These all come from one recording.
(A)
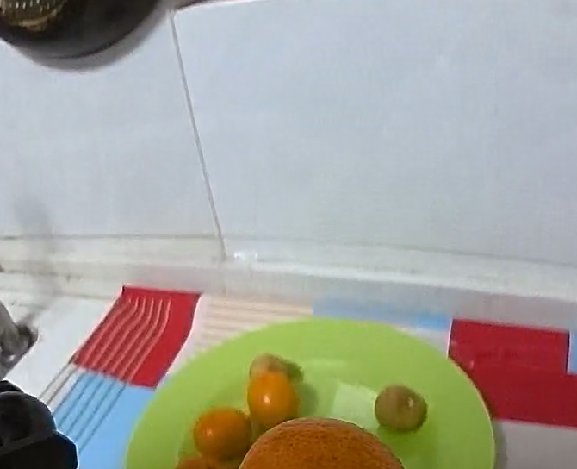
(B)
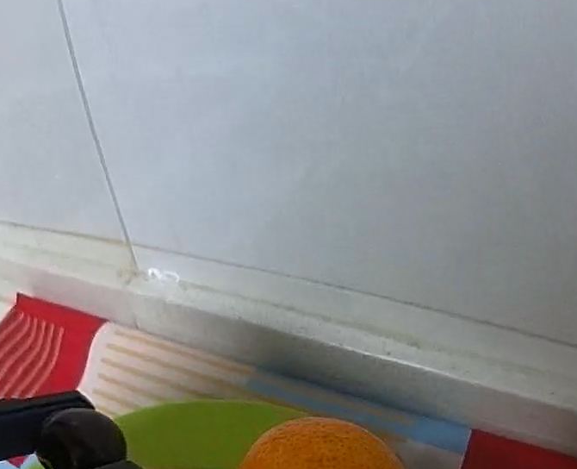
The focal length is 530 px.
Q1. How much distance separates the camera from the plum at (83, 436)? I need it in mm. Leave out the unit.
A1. 132

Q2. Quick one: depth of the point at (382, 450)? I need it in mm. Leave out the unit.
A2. 103

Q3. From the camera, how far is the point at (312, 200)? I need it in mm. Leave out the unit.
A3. 203

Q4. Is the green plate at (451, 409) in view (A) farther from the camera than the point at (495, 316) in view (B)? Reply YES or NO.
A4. YES

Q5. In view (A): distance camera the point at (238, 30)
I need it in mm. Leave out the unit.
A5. 333

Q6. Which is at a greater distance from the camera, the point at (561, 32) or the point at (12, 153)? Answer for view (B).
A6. point at (12, 153)

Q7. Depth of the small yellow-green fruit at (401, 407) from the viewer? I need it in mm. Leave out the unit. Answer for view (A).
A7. 286

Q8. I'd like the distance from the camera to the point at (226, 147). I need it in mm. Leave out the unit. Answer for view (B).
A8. 208

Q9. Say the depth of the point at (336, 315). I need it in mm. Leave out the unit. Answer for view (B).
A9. 227

